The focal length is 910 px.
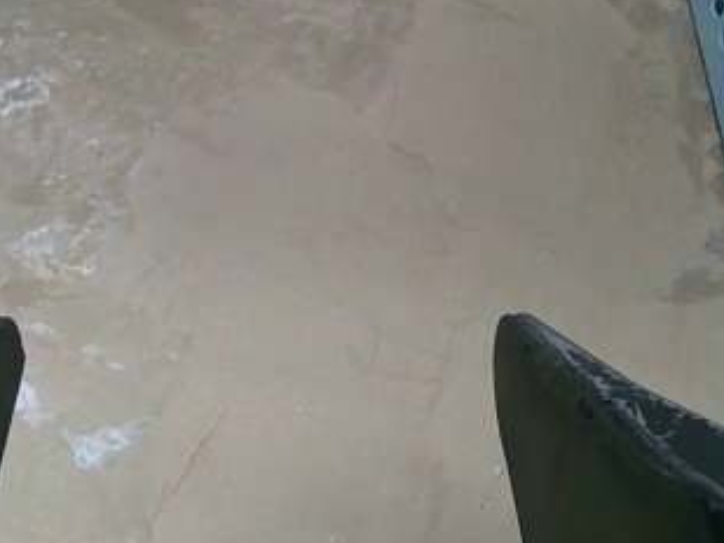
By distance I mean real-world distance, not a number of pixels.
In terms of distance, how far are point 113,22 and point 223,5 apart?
0.149 feet

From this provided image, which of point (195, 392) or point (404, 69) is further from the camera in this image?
point (404, 69)

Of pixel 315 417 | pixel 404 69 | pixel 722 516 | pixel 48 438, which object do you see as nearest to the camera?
pixel 722 516

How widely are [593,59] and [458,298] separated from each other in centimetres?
12.7

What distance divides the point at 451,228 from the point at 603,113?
9.0 centimetres

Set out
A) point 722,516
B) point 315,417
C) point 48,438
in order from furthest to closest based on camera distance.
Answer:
point 315,417, point 48,438, point 722,516

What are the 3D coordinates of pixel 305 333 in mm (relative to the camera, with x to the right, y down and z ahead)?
(-22, 23, 347)

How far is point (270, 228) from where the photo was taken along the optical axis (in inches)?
13.84

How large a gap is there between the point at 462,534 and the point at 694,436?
262 millimetres

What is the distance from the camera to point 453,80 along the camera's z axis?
38.2cm

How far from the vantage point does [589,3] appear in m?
0.406

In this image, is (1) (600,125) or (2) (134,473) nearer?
(2) (134,473)

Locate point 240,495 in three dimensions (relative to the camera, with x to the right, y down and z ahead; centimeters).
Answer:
(-4.4, 7.9, 33.1)

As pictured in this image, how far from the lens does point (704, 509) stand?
0.253ft

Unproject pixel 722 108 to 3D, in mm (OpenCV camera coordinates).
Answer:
(157, -71, 402)

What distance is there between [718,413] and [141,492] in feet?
0.748

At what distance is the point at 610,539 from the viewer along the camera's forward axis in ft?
0.322

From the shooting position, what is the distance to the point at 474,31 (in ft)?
1.278

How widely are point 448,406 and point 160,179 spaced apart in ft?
0.459

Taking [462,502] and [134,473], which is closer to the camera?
[134,473]

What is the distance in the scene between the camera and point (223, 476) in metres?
0.330

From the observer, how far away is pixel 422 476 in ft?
1.140

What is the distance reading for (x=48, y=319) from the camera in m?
0.326
